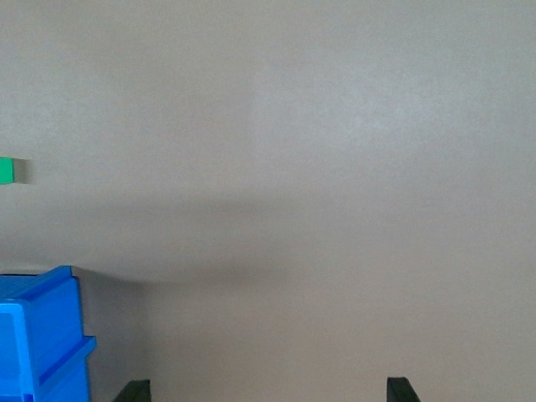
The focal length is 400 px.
Measure the sideways offset of the blue bin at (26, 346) from the jaws. I need it in metres. Answer: 0.303 metres to the left, roughly.
Along the gripper's pointing direction, how far is the fingertip plane from the blue bin, in metres? Answer: Roughly 0.295 metres.
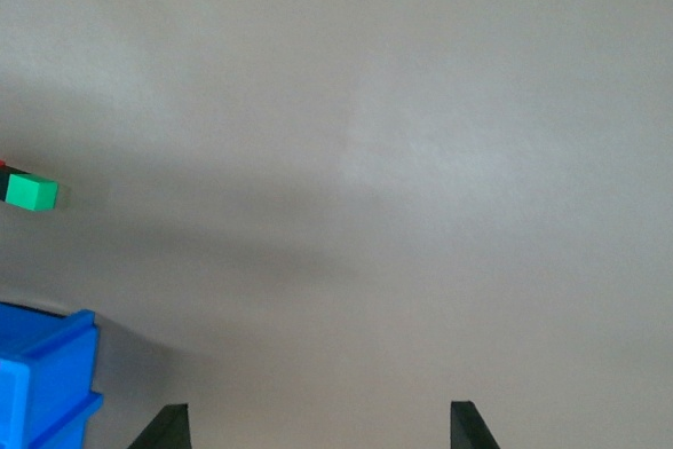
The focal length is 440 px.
Measure the sideways offset of the blue bin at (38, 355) from the jaws. I need it in metres. Answer: 0.318 metres to the left, roughly.
Along the gripper's pointing direction, how far is the fingertip plane from the blue bin, in metres? Answer: Roughly 0.298 metres.
